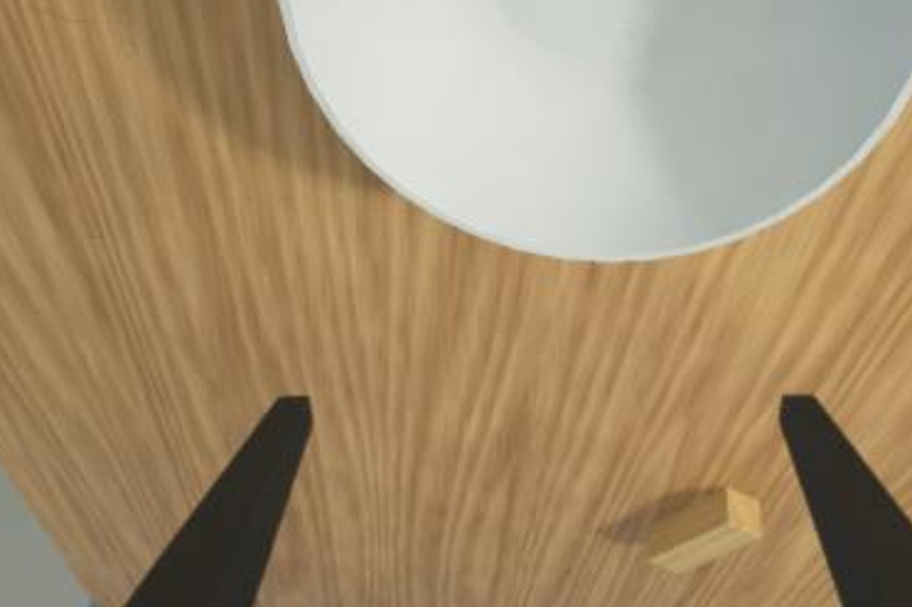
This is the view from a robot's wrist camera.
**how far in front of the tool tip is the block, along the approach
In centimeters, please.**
about 23 cm

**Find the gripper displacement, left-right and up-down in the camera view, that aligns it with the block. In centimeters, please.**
9 cm right and 29 cm down

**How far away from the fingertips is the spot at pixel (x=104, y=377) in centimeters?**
about 42 cm

